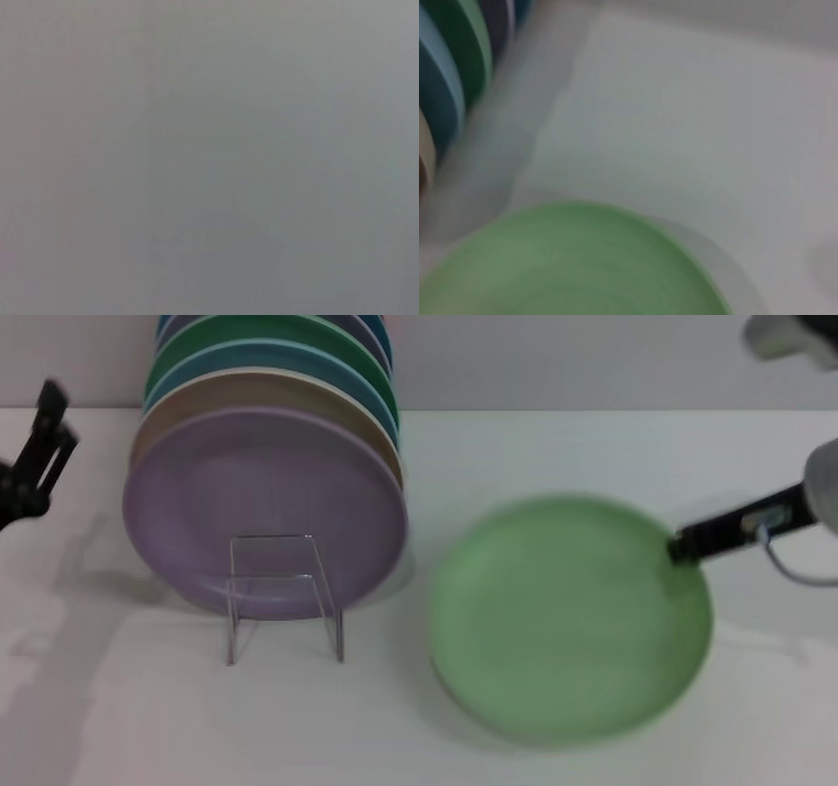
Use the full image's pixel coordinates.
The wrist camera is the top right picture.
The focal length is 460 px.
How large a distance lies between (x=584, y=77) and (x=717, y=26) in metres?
0.112

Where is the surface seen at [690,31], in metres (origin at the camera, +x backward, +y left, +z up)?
(-0.364, -0.049, 0.099)

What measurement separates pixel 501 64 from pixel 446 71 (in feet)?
0.421

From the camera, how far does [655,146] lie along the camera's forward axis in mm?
322

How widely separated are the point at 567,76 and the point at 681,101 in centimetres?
9.4

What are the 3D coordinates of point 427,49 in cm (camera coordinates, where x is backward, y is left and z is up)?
(-24.0, 10.3, 5.5)

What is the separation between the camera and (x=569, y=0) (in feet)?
1.311

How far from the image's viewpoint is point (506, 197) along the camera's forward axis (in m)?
0.327

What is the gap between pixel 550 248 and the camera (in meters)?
0.289

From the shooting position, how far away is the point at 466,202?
331mm

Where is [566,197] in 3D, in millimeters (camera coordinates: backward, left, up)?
(-318, 43, -28)

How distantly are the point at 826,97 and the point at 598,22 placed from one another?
18.9 cm

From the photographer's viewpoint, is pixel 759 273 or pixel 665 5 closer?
pixel 759 273

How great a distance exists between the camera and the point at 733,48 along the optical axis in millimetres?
349

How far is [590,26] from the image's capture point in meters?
0.384

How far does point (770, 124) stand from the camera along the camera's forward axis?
12.38 inches

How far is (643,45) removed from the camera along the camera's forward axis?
0.366 m

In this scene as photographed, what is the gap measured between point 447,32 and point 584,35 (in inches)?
5.34
